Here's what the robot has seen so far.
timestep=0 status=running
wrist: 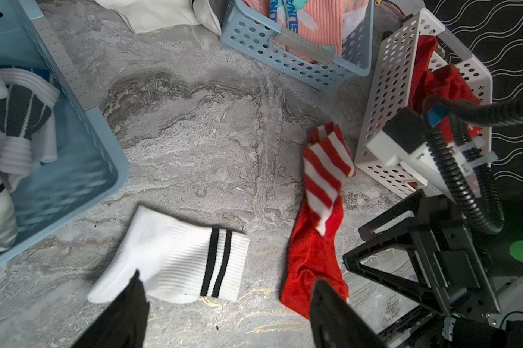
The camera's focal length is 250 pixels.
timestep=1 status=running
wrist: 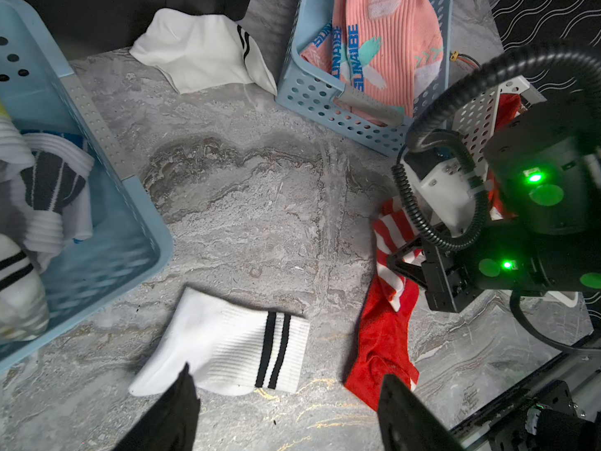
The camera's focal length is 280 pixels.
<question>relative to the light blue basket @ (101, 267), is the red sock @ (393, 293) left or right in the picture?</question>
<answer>right</answer>
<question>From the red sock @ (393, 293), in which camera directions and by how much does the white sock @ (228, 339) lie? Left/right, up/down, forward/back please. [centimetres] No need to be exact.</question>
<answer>19 cm to the left; 3 cm down; 7 cm back</answer>
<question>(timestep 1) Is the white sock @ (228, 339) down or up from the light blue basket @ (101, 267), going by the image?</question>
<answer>down</answer>
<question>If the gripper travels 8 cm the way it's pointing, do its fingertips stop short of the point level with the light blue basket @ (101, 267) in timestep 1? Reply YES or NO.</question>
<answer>YES</answer>
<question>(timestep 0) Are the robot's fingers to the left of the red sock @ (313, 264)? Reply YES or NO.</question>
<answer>YES</answer>
